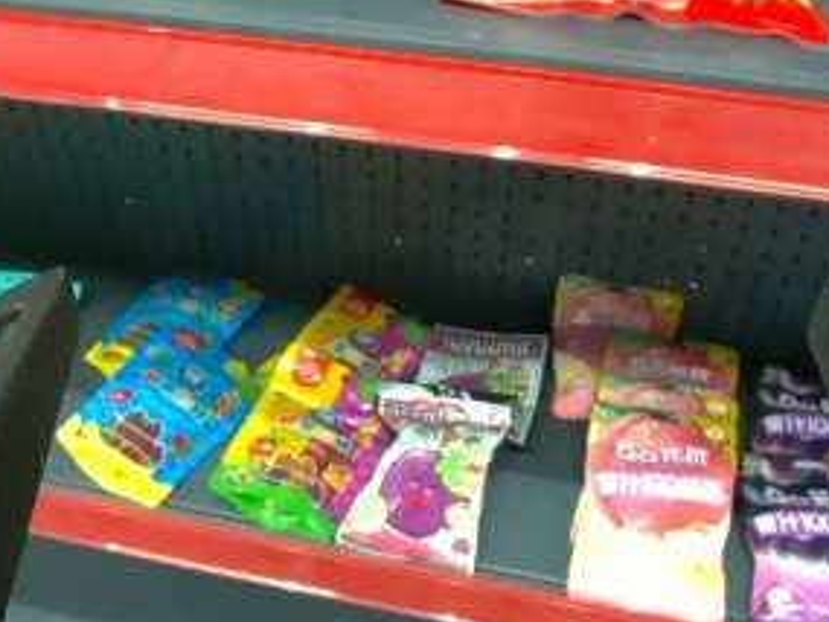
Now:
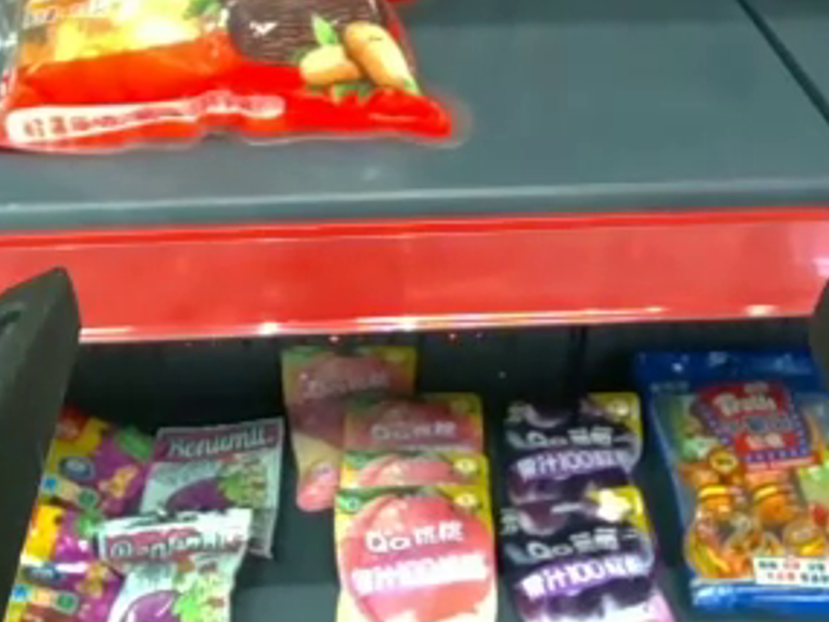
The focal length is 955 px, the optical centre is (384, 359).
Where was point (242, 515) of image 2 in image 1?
[504, 407]
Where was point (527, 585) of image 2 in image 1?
[760, 522]
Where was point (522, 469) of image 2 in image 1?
[768, 423]
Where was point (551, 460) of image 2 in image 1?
[799, 421]
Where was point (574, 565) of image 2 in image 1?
[809, 515]
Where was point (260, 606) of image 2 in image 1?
[507, 485]
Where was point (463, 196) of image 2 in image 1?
out of view
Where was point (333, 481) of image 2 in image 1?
[589, 396]
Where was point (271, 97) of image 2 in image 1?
out of view
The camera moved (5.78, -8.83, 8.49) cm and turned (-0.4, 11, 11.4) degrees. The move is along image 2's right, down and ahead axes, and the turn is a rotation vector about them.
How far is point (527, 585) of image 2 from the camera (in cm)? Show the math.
Same point in image 1: (760, 522)
Lens distortion: small
Corrected for the turn = (760, 522) rotated by (0.4, -11, -11.4) degrees = (584, 451)
Shift in y = 451 - 585 = -134 px
Pixels from centre = 451 - 359 = 92 px
Depth = (focal length * move down - pixels from centre * move ahead) / shift = (955 * (-8.83) - 92 * 8.49) / (-134) = (-8432.65 - 781.08) / (-134) = -9213.73 / (-134) = 68.8 cm
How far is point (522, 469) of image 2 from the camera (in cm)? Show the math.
Same point in image 1: (768, 423)
Lens distortion: small
Corrected for the turn = (768, 423) rotated by (0.4, -11, -11.4) degrees = (573, 358)
Shift in y = 358 - 469 = -111 px
Pixels from centre = 358 - 359 = -1 px
Depth = (focal length * move down - pixels from centre * move ahead) / shift = (955 * (-8.83) - (-1) * 8.49) / (-111) = (-8432.65 - (-8.49)) / (-111) = -8424.16 / (-111) = 75.9 cm
